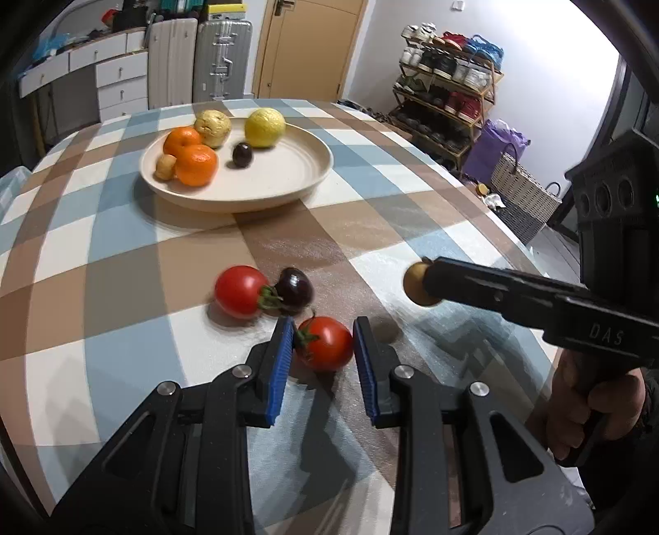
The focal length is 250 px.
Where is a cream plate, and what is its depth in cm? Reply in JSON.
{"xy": [282, 173], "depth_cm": 24.9}
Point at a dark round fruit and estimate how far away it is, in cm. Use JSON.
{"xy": [243, 154], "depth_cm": 23.2}
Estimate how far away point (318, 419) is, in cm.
11.0
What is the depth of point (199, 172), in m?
0.19
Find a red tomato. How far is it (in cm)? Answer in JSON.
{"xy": [239, 284], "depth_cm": 12.5}
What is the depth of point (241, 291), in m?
0.12
